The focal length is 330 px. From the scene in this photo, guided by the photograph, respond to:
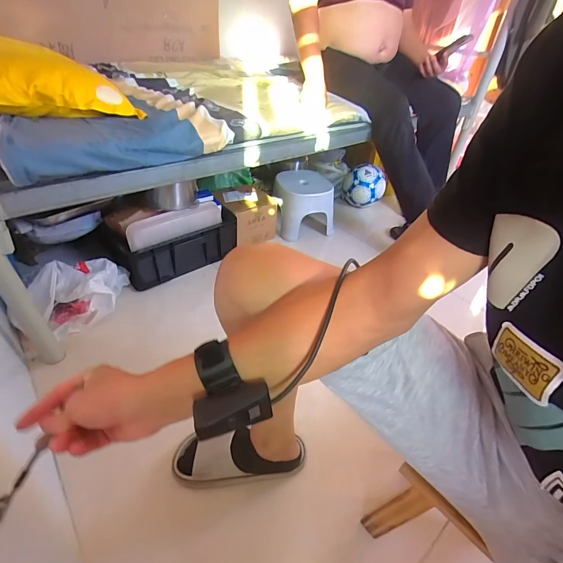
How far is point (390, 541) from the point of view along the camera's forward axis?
2.021 feet

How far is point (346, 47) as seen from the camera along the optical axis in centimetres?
120.9

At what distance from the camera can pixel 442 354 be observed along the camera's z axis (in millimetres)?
401

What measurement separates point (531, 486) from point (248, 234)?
112.7 centimetres

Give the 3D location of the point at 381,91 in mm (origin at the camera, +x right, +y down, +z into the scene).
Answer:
(399, -758, 1314)

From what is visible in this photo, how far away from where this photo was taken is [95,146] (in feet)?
2.211

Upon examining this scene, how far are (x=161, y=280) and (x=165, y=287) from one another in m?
0.031

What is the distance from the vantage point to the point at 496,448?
360mm

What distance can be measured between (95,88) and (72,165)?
23.9 centimetres

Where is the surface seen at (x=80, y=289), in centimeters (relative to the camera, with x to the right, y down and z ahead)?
(-54.2, 2.3, 88.4)

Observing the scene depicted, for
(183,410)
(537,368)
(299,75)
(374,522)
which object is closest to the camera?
(537,368)

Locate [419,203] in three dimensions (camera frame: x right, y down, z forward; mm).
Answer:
(548, -307, 1300)

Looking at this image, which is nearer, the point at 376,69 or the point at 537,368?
the point at 537,368

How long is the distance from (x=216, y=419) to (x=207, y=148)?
0.705 meters

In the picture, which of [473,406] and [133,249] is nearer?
[473,406]

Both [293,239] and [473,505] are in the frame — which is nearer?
[473,505]

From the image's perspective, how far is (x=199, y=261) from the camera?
3.913ft

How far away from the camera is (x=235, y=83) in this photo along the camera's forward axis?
129.1 centimetres

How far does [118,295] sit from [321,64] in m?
1.023

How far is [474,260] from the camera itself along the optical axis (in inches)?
10.85

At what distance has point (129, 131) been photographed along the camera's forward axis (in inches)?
28.88

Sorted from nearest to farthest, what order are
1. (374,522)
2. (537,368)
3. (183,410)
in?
(537,368) → (183,410) → (374,522)

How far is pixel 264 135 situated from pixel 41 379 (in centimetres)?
88.2
